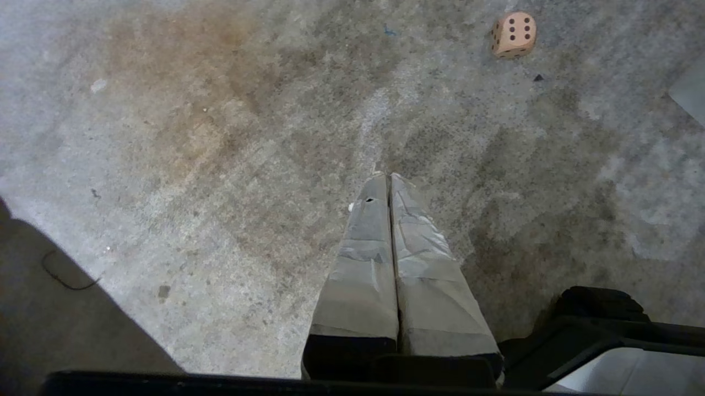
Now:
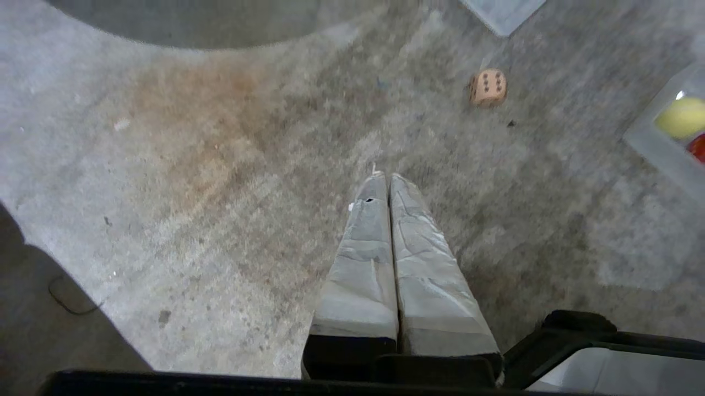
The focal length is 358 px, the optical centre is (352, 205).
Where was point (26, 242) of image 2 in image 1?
[13, 216]
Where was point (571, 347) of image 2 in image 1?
[597, 347]
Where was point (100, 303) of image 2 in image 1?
[97, 279]
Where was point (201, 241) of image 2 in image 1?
[196, 213]
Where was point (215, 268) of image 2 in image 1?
[213, 242]
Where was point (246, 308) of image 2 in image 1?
[247, 283]
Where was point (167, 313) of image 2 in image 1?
[167, 288]
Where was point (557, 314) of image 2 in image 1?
[576, 290]
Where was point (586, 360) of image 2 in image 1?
[614, 363]
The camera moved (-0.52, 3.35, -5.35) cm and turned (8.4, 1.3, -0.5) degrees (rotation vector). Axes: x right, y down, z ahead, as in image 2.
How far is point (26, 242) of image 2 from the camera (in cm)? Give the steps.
Same point in image 1: (13, 216)
Lens distortion: small
With the camera's turn undone = (13, 216) rotated by (-8.4, -1.3, 0.5) degrees = (-8, 267)
Disparity in x = -8 - 26 = -34 px
Pixels from centre = -8 - 352 = -360 px
Depth = (focal length * move right - pixels from centre * move ahead) / disparity = (358 * (-0.52) - (-360) * (-5.35)) / (-34) = (-186.16 - 1926) / (-34) = -2112.16 / (-34) = 62.1 cm
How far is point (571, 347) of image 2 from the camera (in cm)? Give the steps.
Same point in image 1: (597, 347)
Lens distortion: small
With the camera's turn undone = (597, 347) rotated by (-8.4, -1.3, 0.5) degrees = (601, 411)
Disparity in y = 411 - 347 = 64 px
Pixels from centre = 411 - 205 = 206 px
Depth = (focal length * move down - pixels from centre * move ahead) / disparity = (358 * 3.35 - 206 * (-5.35)) / 64 = (1199.3 - (-1102.1)) / 64 = 2301.4 / 64 = 36.0 cm
